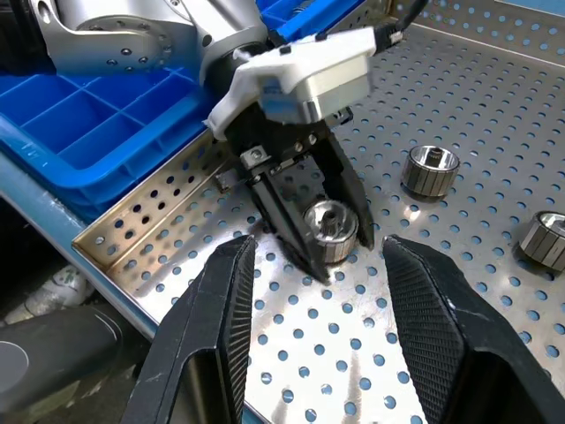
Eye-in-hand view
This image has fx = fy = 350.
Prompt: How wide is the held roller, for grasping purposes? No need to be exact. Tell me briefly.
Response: Around 0.03 metres across.

